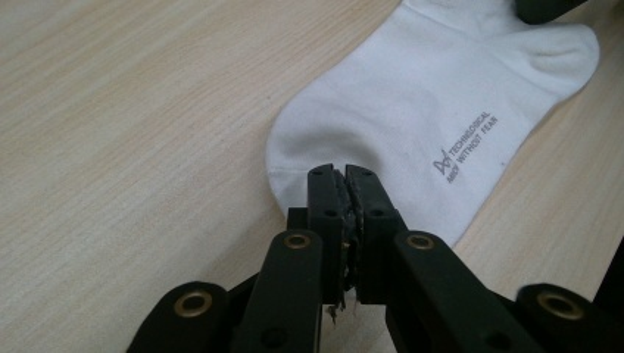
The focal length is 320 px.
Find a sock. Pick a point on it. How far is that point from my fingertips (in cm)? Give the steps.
Where the fingertips would meet: at (339, 197), depth ≈ 11.4 cm
Sock: at (423, 112), depth ≈ 13.7 cm
Ahead = object depth - fingertip depth = 13.7 - 11.4 = 2.3 cm
Right of the fingertips ≈ 3.8 cm
Down from the fingertips ≈ -3.5 cm
Distance = √(ahead² + right² + down²) = √(2.3² + 3.8² + (-3.5)²) = 5.7 cm
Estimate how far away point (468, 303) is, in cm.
5.2
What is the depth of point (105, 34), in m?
0.132
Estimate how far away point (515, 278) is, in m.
0.115
